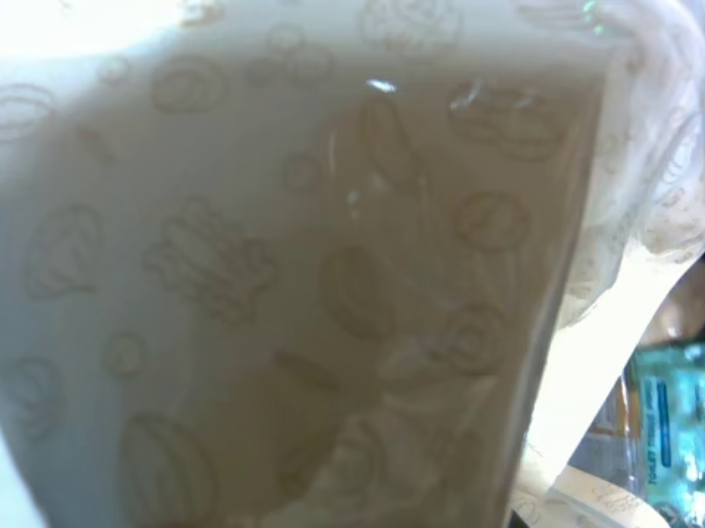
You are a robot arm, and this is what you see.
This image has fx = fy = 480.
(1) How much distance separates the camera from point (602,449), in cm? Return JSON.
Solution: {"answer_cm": 29.9}
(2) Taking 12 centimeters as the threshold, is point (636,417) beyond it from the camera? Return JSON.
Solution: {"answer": true}
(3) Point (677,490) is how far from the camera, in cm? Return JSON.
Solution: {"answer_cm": 28.6}
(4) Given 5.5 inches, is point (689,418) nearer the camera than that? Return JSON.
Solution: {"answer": false}
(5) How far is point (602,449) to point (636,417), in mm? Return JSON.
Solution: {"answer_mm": 28}
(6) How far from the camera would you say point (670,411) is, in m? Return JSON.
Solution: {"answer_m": 0.297}
